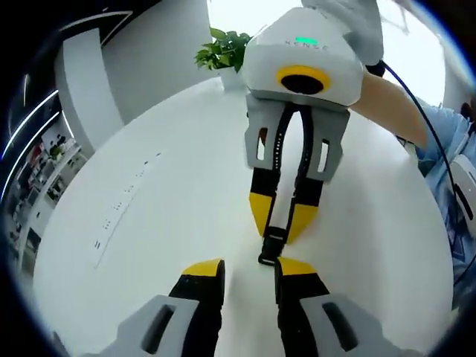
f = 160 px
* **the potted plant @ (222, 55) or the small black plastic buckle @ (275, 236) in front:** The small black plastic buckle
* **true width of the small black plastic buckle @ (275, 236):** 2.0 centimetres
* **sensor-to-plant pot @ (232, 81) distance:** 65.2 centimetres
* **the small black plastic buckle @ (275, 236) to the plant pot @ (232, 81) dist:** 76.5 centimetres
